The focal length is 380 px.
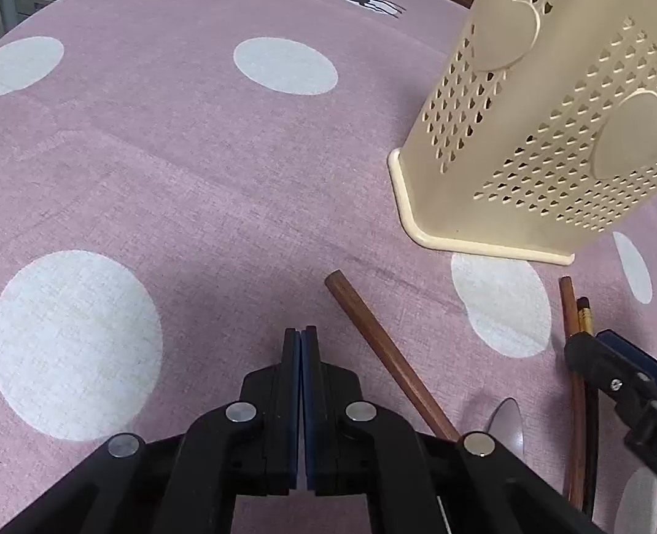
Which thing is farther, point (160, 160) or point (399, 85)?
point (399, 85)

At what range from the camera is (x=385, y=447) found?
71mm

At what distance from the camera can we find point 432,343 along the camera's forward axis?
0.15m

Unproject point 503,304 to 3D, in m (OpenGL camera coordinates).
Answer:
(0.087, -0.020, -0.173)

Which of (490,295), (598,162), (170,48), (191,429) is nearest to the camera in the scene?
(191,429)

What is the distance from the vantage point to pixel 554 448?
5.60 inches

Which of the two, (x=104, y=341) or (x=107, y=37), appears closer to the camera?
(x=104, y=341)

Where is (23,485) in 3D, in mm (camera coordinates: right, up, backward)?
(-96, -74, -76)

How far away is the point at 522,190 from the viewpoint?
0.15m

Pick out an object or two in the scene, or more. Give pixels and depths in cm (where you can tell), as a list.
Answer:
- gold band (586, 316)
- cream perforated utensil holder (564, 94): 9.5 cm
- pink dotted tablecloth (177, 174): 15.1 cm
- brown wooden stick (573, 383): 15.9 cm
- wooden-handled spoon (386, 353): 13.9 cm

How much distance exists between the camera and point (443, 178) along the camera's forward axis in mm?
150

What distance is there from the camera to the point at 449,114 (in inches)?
5.72

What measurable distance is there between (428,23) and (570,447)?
409 millimetres

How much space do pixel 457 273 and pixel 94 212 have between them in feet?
0.54

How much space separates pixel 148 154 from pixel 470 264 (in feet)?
0.53

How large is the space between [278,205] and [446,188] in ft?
0.24

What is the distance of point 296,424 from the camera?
8.3 centimetres

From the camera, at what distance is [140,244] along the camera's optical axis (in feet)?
0.43
